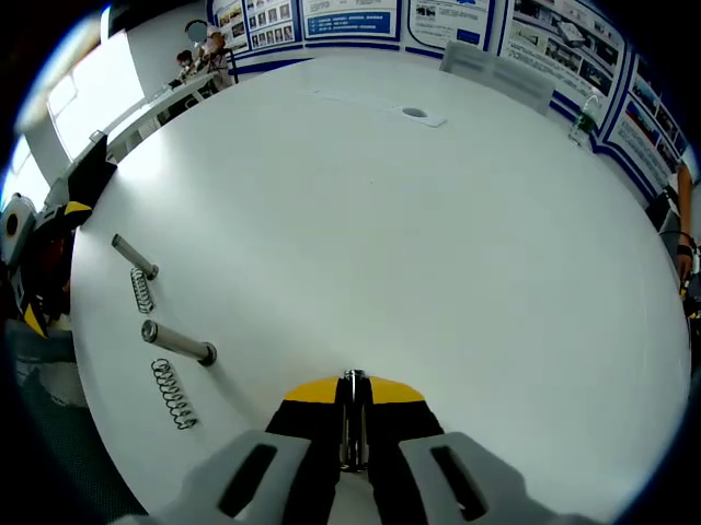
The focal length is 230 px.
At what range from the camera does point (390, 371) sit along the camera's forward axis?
12.2cm

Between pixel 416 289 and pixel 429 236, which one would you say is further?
pixel 429 236

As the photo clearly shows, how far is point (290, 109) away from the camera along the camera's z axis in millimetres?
307

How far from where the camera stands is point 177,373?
0.12 meters

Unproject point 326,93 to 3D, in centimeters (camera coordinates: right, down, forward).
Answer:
(-5.4, -34.1, 34.6)

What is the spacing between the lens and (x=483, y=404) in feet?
0.35

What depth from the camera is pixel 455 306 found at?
0.462 feet

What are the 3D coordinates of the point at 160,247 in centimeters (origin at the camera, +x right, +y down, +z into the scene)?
(-19.4, -2.3, 17.0)

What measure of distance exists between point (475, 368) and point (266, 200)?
21.0 cm

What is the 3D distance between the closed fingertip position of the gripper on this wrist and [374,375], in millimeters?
8

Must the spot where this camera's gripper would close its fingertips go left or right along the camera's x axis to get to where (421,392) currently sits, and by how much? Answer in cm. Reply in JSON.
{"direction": "right", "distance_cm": 3.4}

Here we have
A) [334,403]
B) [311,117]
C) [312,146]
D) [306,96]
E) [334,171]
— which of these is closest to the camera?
[334,403]

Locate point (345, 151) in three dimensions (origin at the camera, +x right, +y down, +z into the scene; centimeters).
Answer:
(-1.0, -13.0, 22.8)

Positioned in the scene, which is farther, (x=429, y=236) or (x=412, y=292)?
(x=429, y=236)

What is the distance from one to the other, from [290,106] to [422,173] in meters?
0.28

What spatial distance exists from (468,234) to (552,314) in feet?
0.33

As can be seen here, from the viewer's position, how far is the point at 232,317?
0.14 metres

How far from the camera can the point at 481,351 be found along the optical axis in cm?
12.5

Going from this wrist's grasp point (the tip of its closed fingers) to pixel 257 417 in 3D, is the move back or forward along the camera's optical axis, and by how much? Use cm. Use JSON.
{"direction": "back", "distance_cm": 1.8}

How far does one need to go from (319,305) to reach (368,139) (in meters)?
0.21

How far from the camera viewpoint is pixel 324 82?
1.313 ft

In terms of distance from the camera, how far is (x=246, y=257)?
0.16 metres

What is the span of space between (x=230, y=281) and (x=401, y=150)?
8.50 inches

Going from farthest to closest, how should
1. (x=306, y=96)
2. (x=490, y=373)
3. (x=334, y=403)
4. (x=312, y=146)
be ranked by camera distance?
(x=306, y=96), (x=312, y=146), (x=490, y=373), (x=334, y=403)

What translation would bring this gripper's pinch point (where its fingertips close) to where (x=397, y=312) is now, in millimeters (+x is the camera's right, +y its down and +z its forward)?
(22, -36, 15)

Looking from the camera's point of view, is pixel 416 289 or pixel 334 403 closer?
pixel 334 403

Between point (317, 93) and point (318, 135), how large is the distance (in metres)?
0.21
